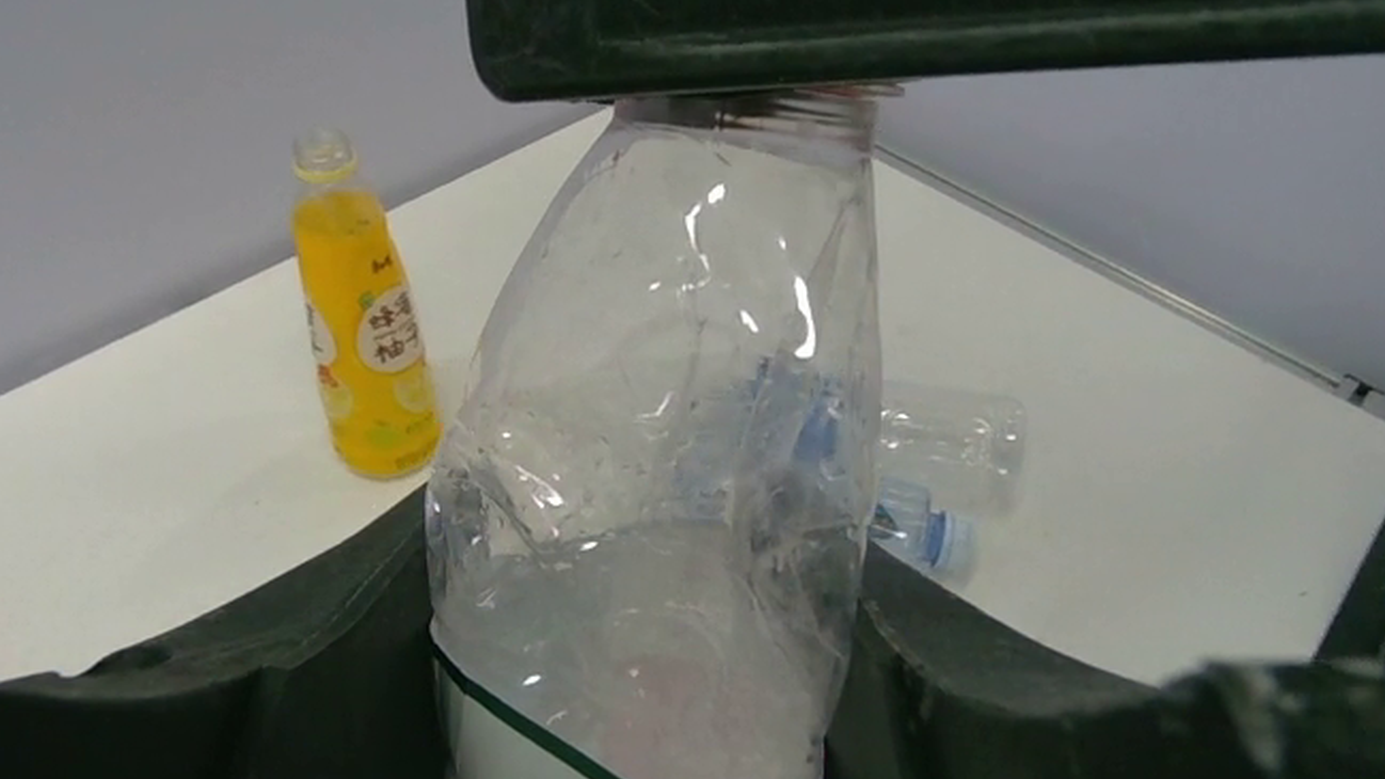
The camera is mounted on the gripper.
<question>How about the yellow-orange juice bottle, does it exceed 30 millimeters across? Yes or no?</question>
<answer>Yes</answer>
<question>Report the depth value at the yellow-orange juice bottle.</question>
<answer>520 millimeters</answer>
